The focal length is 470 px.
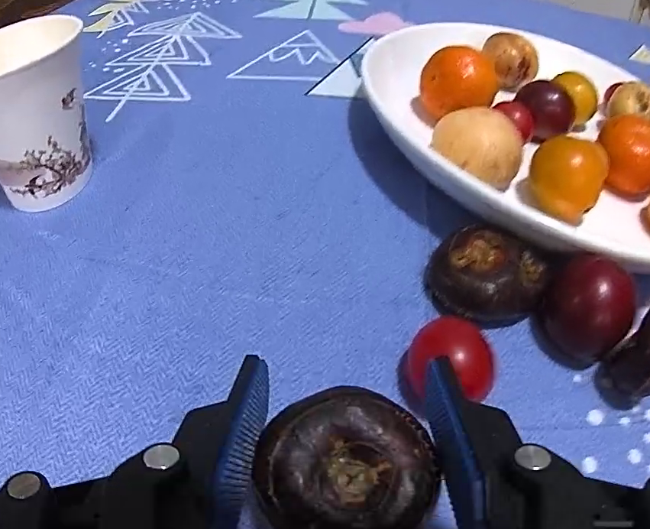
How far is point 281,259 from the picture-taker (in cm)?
19.6

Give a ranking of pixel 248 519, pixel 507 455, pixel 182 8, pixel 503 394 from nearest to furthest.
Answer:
pixel 507 455, pixel 248 519, pixel 503 394, pixel 182 8

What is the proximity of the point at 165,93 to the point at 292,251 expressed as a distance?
0.17 metres

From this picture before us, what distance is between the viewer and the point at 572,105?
9.46 inches

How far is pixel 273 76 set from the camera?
304 mm

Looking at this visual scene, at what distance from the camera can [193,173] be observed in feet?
0.76

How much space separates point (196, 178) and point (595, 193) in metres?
0.20

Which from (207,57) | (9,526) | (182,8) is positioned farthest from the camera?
(182,8)

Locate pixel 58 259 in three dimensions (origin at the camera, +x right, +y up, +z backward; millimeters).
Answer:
(-120, 2, -188)

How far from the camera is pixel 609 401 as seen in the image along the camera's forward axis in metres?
0.16

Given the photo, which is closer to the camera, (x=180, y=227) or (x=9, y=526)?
(x=9, y=526)

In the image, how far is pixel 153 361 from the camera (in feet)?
0.53

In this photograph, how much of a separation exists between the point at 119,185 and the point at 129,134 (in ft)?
0.16

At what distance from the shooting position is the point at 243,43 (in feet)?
1.12

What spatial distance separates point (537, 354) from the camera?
170mm

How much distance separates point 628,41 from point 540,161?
449 millimetres

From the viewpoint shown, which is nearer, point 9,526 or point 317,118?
point 9,526

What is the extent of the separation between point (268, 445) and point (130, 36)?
38.2cm

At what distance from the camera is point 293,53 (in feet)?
1.09

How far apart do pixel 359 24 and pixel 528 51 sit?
15.6cm

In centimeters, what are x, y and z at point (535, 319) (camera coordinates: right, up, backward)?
(8.7, -2.3, -18.1)

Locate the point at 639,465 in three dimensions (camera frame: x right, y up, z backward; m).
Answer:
(0.118, -0.077, -0.137)
